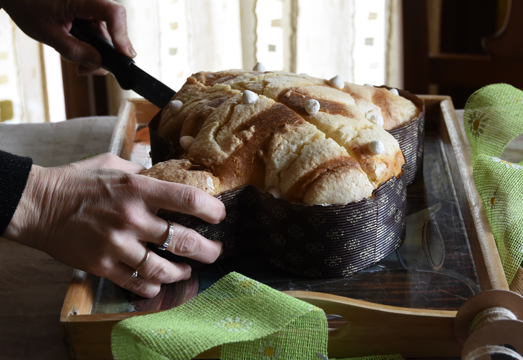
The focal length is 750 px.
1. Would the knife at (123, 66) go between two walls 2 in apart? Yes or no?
Yes
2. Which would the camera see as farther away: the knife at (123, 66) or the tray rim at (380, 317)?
Looks like the knife.
